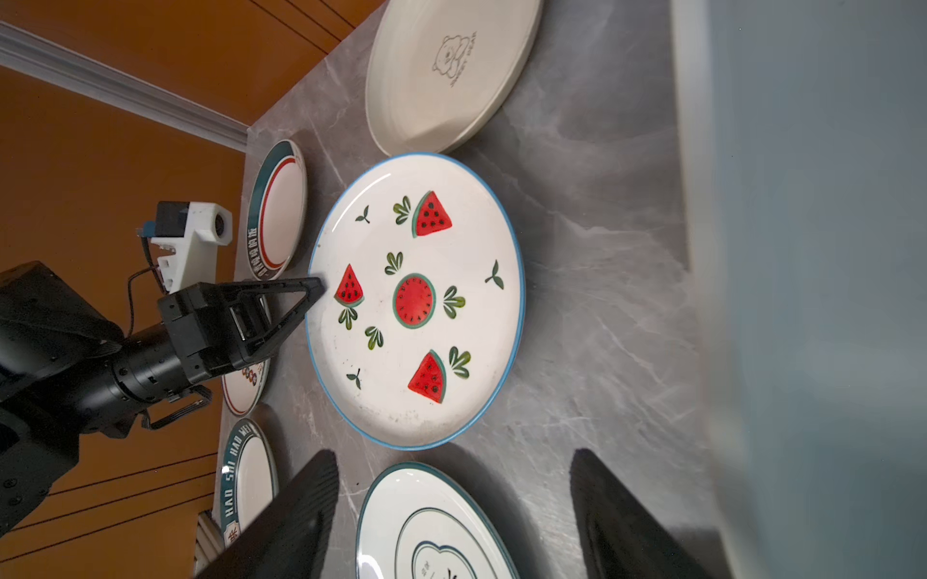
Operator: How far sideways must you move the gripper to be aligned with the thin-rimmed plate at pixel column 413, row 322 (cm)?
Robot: Left by 2.8 cm.
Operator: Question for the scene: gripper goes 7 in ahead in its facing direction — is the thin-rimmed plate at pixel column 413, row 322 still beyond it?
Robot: No.
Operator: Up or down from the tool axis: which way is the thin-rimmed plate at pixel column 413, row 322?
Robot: Down.
